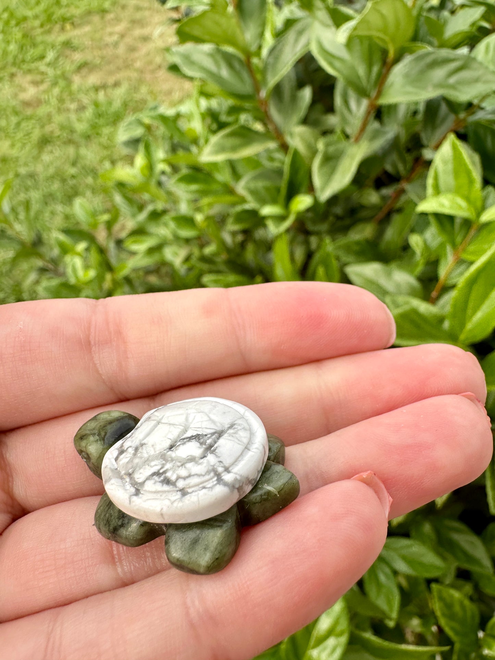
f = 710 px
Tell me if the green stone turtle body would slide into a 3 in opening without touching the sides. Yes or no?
Yes.
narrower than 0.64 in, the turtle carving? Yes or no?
No.
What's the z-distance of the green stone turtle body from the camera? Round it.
4 in.
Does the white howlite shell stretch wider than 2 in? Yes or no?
No.
